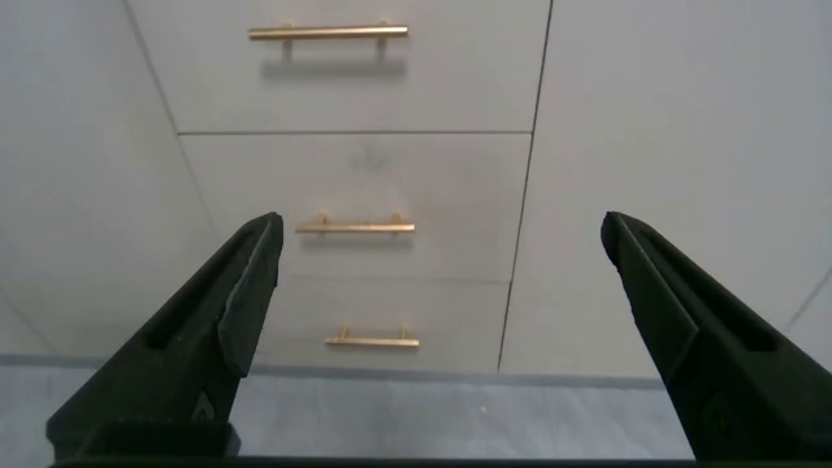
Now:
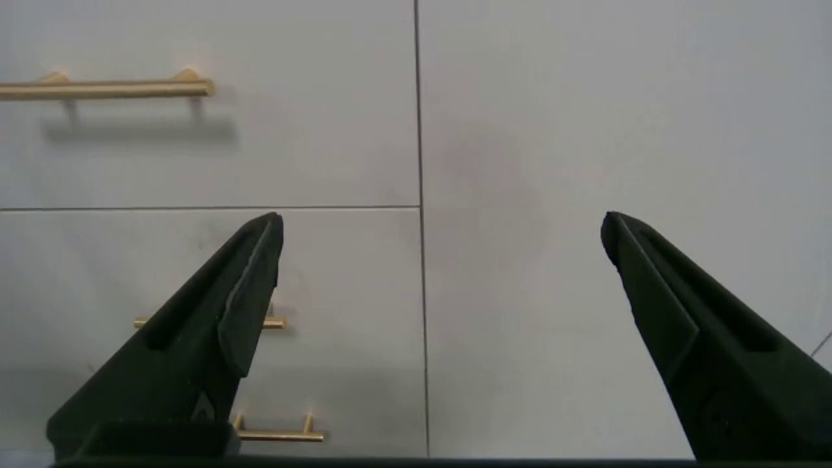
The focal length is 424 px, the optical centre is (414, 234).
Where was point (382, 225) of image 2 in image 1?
[500, 147]
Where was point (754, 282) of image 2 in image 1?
[785, 201]
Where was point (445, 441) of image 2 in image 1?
[514, 360]
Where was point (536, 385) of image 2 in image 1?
[598, 299]
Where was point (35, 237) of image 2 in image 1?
[228, 156]
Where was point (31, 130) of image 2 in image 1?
[255, 66]
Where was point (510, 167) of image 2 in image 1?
[604, 98]
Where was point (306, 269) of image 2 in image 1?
[432, 186]
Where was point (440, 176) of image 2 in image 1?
[550, 105]
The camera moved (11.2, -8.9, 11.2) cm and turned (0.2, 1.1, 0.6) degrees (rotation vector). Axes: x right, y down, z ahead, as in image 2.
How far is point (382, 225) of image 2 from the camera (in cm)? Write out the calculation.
Match in image 1: (500, 147)
Lens distortion: small
With the camera's turn undone = (500, 147) rotated by (-0.2, -1.1, -0.6) degrees = (491, 148)
Disparity in x = 491 − 382 = 109 px
Pixels from centre = 491 − 414 = 77 px
Depth = (focal length × move right − pixels from centre × move ahead) / disparity = (424 × 11.2 − 77 × 11.2) / 109 = (4748.8 − 862.4) / 109 = 3886.4 / 109 = 35.7 cm
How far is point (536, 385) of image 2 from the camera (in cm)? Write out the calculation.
Match in image 1: (598, 299)
Lens distortion: small
With the camera's turn undone = (598, 299) rotated by (-0.2, -1.1, -0.6) degrees = (589, 298)
Disparity in y = 298 − 385 = -87 px
Pixels from centre = 298 − 234 = 64 px
Depth = (focal length × move down − pixels from centre × move ahead) / disparity = (424 × (-8.9) − 64 × 11.2) / (-87) = (-3773.6 − 716.8) / (-87) = -4490.4 / (-87) = 51.6 cm
